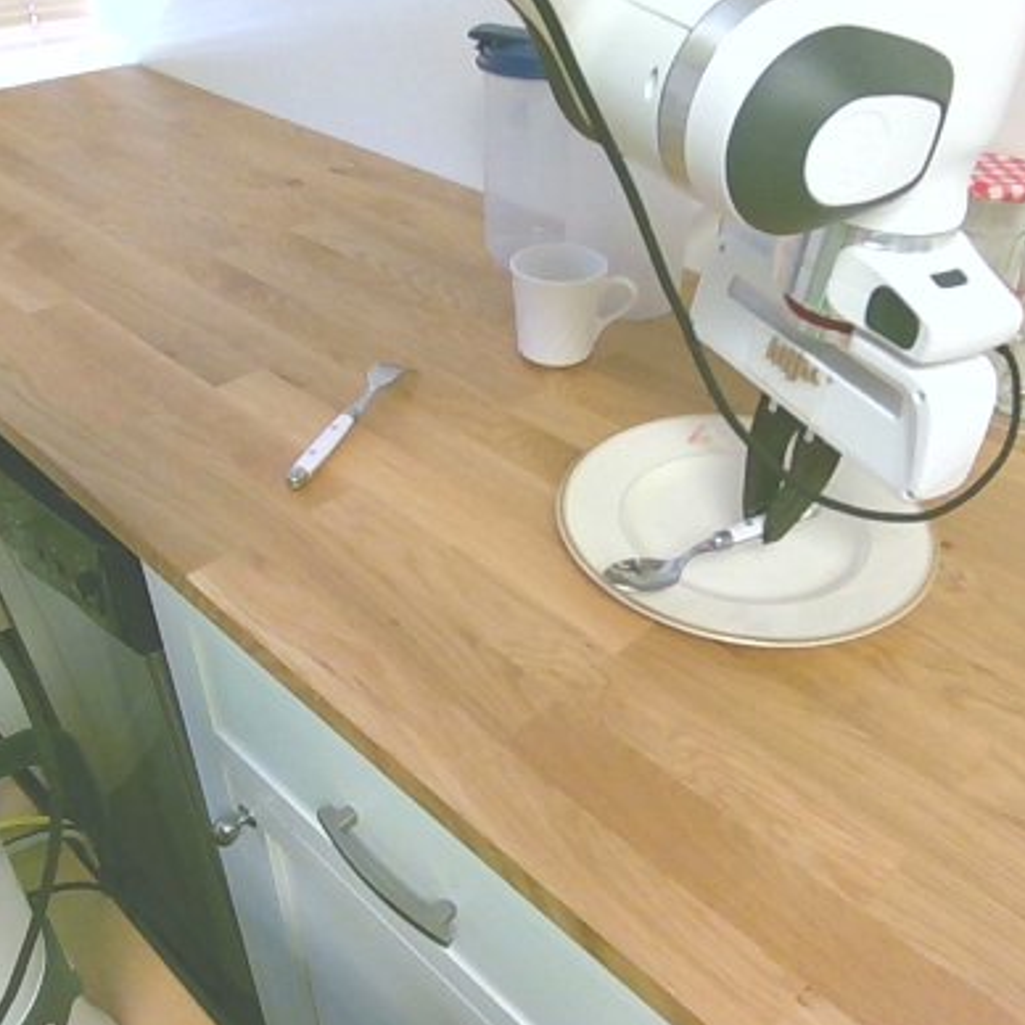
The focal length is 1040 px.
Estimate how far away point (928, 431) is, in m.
0.51
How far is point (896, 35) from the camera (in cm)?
40.5
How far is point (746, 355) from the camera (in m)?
0.61
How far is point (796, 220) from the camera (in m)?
0.43
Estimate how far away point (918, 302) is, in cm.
48.2
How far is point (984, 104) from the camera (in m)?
0.46
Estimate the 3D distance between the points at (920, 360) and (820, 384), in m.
0.08
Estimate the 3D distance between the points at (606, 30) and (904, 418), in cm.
23.4
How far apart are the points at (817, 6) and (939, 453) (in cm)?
21.5
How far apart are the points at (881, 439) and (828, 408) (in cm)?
3.8
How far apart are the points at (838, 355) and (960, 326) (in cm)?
8.1
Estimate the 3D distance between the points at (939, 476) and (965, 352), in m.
0.06
